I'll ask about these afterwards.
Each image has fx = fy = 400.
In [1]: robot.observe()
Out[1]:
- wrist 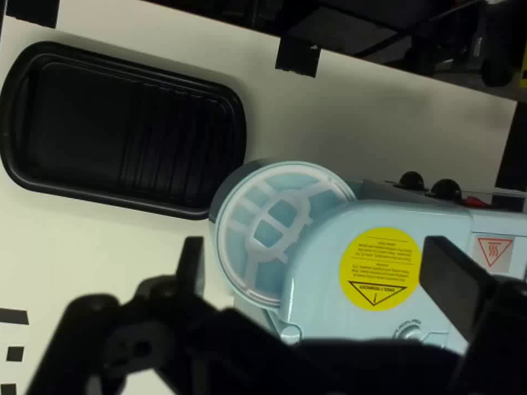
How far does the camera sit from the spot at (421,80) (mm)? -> roughly 514 mm
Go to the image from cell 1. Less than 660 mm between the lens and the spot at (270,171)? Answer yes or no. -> yes
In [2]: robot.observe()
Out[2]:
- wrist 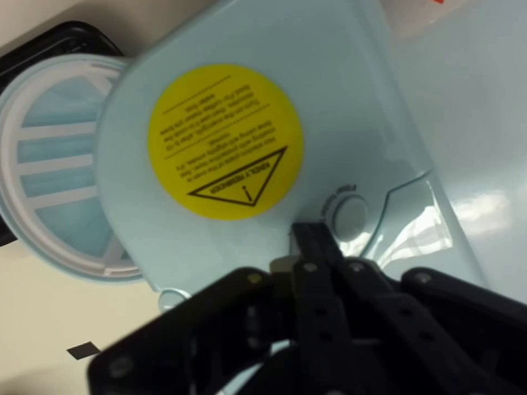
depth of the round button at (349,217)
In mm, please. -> roughly 172 mm
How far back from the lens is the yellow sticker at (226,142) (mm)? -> roughly 166 mm
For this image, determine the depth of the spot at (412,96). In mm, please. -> roughly 161 mm
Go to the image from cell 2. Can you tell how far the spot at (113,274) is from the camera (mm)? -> roughly 210 mm
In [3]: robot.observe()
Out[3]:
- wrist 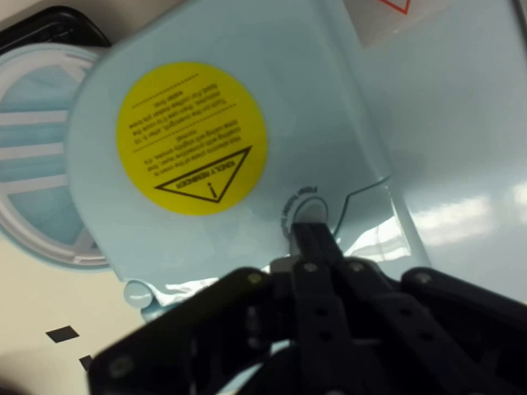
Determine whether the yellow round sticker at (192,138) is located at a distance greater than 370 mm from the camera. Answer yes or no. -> no
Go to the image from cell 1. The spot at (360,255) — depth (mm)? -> roughly 304 mm
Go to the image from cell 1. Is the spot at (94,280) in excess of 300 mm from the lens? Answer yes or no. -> yes
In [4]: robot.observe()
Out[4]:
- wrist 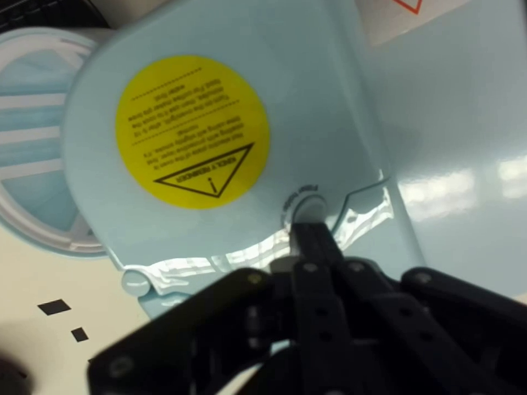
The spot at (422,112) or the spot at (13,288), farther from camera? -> the spot at (13,288)
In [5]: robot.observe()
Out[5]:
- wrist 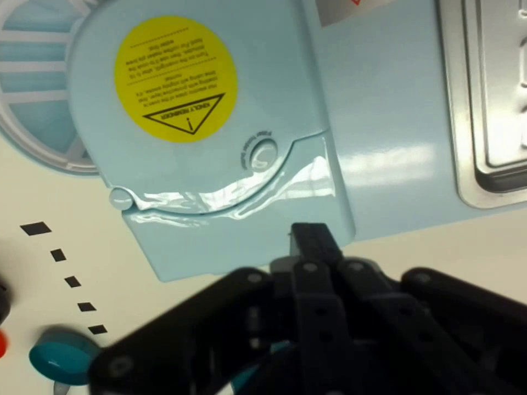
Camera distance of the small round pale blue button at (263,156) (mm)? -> roughly 225 mm
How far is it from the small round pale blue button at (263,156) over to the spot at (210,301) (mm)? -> roughly 128 mm
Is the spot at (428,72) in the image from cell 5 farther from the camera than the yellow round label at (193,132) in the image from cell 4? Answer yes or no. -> yes
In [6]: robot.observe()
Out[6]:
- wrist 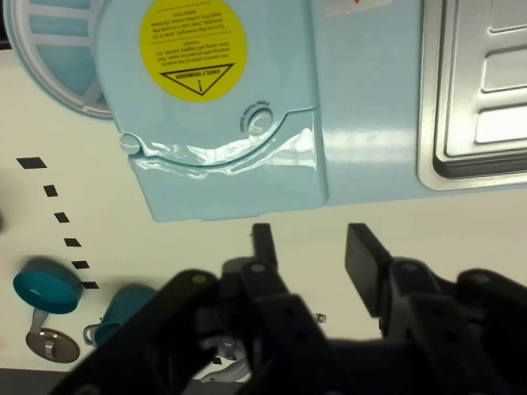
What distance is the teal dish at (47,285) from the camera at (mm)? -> roughly 695 mm
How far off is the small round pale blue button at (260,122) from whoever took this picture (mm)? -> roughly 261 mm
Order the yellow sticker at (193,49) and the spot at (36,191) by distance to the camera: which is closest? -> the yellow sticker at (193,49)
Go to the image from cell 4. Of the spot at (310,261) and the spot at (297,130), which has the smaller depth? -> the spot at (310,261)
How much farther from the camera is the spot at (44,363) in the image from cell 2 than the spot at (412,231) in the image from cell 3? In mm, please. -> 309 mm
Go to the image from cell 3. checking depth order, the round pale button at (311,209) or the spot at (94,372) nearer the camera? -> the spot at (94,372)
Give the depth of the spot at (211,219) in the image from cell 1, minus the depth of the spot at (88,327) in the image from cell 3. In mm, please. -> -158 mm
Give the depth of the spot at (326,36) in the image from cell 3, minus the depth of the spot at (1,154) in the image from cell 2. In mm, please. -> -43 mm
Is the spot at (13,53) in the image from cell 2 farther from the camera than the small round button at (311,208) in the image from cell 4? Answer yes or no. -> yes
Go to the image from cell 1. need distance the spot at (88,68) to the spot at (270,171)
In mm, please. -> roughly 258 mm
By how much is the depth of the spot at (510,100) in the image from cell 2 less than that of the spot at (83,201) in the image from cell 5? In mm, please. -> 339 mm
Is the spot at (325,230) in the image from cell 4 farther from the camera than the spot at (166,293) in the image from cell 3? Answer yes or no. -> no
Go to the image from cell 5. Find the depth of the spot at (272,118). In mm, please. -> roughly 215 mm
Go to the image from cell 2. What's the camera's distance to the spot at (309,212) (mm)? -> roughly 173 mm
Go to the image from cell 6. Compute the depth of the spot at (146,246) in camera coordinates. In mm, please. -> roughly 628 mm
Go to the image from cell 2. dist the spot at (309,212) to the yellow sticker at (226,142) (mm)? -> roughly 46 mm
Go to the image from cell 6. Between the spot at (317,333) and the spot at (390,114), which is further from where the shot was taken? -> the spot at (390,114)
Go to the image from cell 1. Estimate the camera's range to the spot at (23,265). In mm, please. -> roughly 450 mm
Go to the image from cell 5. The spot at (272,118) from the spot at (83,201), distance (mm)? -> roughly 371 mm
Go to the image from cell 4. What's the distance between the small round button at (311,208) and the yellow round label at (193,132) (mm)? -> roughly 60 mm
